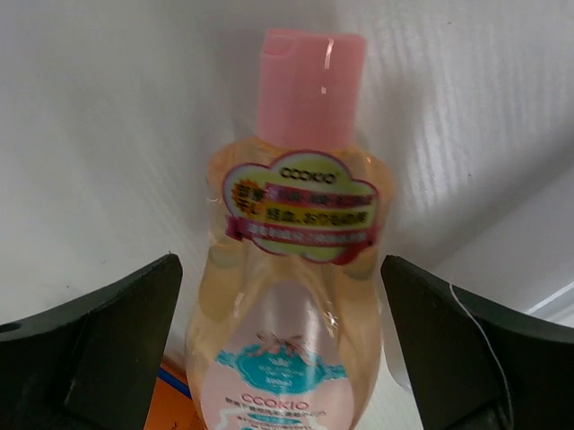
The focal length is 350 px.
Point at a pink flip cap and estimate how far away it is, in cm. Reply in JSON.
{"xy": [309, 90], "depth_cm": 9.5}
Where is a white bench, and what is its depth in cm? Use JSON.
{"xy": [108, 107], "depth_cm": 14.1}
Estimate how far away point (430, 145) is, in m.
0.137
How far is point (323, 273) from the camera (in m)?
0.111
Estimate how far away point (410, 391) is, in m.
0.208
